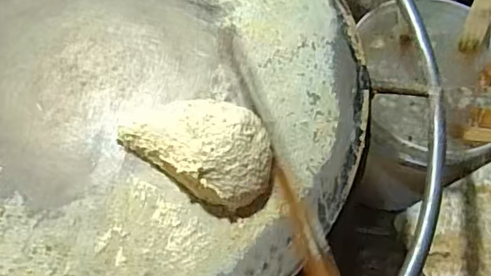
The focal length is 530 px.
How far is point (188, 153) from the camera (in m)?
0.511
